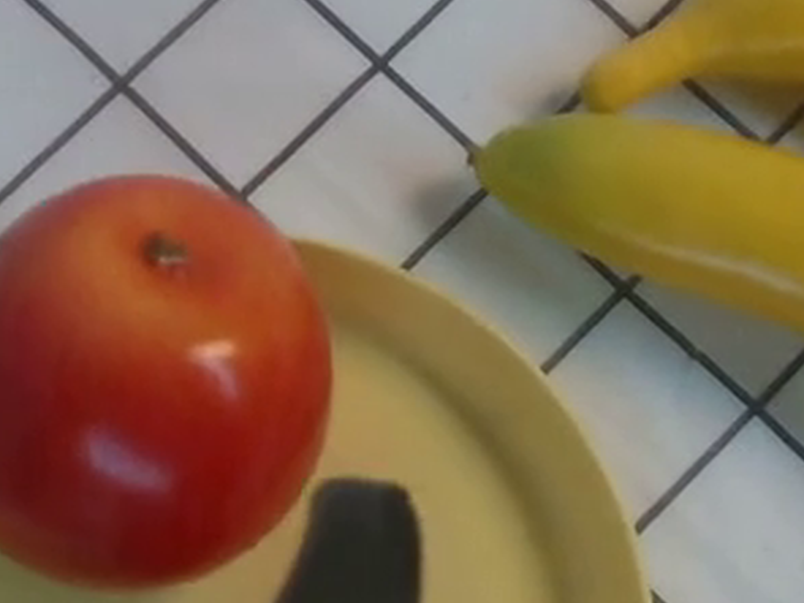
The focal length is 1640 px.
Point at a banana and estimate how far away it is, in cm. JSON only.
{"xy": [756, 226], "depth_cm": 33.9}
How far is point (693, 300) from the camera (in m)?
0.372
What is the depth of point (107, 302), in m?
0.293
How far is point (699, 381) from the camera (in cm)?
36.9
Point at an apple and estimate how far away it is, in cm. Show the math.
Location: (134, 349)
Edge pixels: (130, 177), (130, 585)
Size in the image = 585 − 177 = 408 px
Actual size ≈ 7.7 cm
Distance = focal length × actual size ÷ size in the image = 1640 × 7.7 ÷ 408 = 31.0 cm
